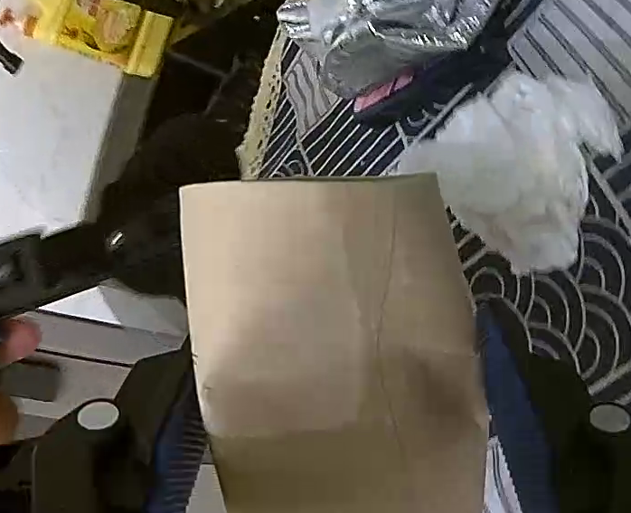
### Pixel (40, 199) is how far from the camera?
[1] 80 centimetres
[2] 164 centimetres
1

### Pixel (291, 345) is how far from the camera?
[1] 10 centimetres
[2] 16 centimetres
1

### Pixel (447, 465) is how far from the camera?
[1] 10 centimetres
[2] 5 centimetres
1

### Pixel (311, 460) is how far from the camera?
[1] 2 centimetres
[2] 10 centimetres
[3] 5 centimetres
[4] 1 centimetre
2

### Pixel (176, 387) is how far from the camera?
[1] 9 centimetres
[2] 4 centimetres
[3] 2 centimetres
1

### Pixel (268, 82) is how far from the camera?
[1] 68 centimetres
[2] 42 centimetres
2

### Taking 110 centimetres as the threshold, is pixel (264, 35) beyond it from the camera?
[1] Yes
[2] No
2

